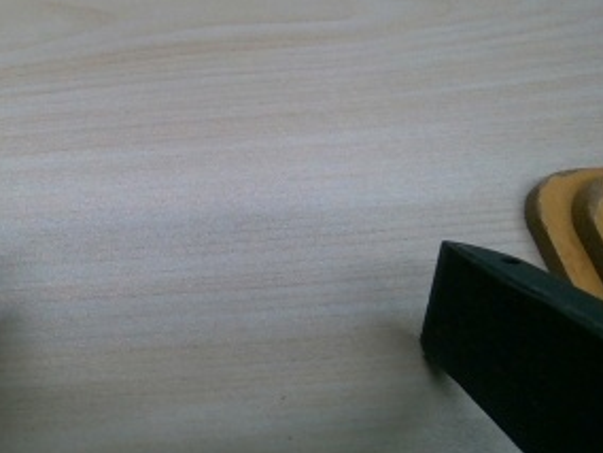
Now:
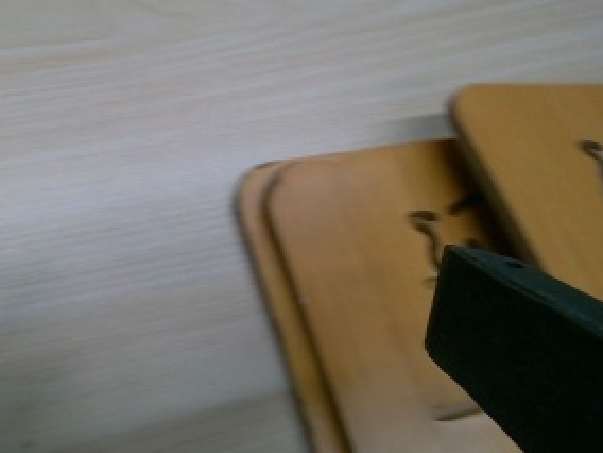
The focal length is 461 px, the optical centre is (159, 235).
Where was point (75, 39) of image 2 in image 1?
[311, 20]
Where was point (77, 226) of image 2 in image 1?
[331, 223]
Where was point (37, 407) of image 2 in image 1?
[298, 433]
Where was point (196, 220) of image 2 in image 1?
[477, 230]
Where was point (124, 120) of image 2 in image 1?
[376, 109]
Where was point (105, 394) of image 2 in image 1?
[381, 430]
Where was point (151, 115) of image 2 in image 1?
[408, 106]
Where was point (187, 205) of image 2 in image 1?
[464, 212]
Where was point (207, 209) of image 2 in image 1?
[489, 219]
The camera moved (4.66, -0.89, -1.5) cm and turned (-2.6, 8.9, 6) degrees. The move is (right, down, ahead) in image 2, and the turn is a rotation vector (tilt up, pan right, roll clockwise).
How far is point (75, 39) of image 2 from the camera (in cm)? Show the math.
Match in image 1: (311, 20)
Lens distortion: small
With the camera's turn undone = (311, 20) rotated by (2.6, -8.9, -6) degrees = (214, -9)
Parallax in x = 214 - 75 = 139 px
Pixels from centre = 214 - 159 = 55 px
Depth = (focal length * move right - pixels from centre * move ahead) / parallax = (461 * 4.66 - 55 * (-1.5)) / 139 = (2148.26 - (-82.5)) / 139 = 2230.76 / 139 = 16.0 cm
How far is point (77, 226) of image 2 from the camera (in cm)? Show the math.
Match in image 1: (331, 223)
Lens distortion: small
With the camera's turn undone = (331, 223) rotated by (2.6, -8.9, -6) degrees = (251, 189)
Parallax in x = 251 - 77 = 174 px
Pixels from centre = 251 - 159 = 92 px
Depth = (focal length * move right - pixels from centre * move ahead) / parallax = (461 * 4.66 - 92 * (-1.5)) / 174 = (2148.26 - (-138)) / 174 = 2286.26 / 174 = 13.1 cm
